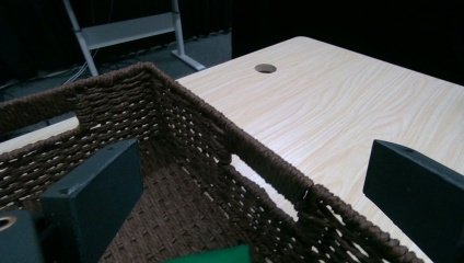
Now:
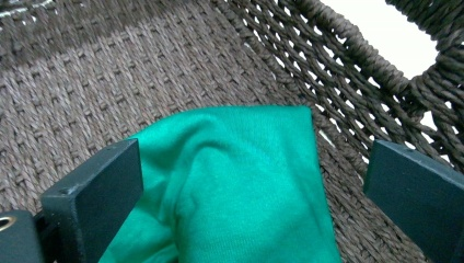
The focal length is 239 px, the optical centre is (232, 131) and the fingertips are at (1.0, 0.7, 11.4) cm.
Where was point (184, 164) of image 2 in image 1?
out of view
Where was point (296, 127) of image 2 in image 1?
out of view
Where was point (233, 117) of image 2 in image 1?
out of view
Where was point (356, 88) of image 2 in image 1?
[275, 227]
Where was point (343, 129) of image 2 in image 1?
[280, 256]
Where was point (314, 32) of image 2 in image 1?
[242, 190]
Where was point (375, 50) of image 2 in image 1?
[274, 205]
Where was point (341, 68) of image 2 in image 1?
[264, 214]
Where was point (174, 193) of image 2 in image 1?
out of view
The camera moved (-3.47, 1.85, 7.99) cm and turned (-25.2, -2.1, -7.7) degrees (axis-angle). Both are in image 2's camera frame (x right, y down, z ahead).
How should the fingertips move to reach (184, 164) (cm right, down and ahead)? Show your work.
Same point in image 1: out of view, so can't triangulate
Estimated depth ≈ 12.8 cm
Right of the camera = (x - centre x) × depth / focal length = (184 - 232) × 12.8 / 239 = -2.6 cm
Down from the camera = (y - centre y) × depth / focal length = (164 - 131) × 12.8 / 239 = 1.8 cm
Offset = (right, down, depth) - fingertips = (-2.6, 1.8, 12.8) - (1.0, 0.7, 11.4) = (-3.6, 1.1, 1.4) cm
Is that point where the fingertips would close? maybe
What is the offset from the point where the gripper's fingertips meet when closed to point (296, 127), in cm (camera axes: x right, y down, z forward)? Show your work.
Same point in image 1: out of view, so can't triangulate
Estimated depth ≈ 13.5 cm
Right of the camera = (x - centre x) × depth / focal length = (296 - 232) × 13.5 / 239 = 3.6 cm
Down from the camera = (y - centre y) × depth / focal length = (127 - 131) × 13.5 / 239 = -0.2 cm
Offset = (right, down, depth) - fingertips = (3.6, -0.2, 13.5) - (1.0, 0.7, 11.4) = (2.6, -0.9, 2.1) cm
Is that point where the fingertips would close? no
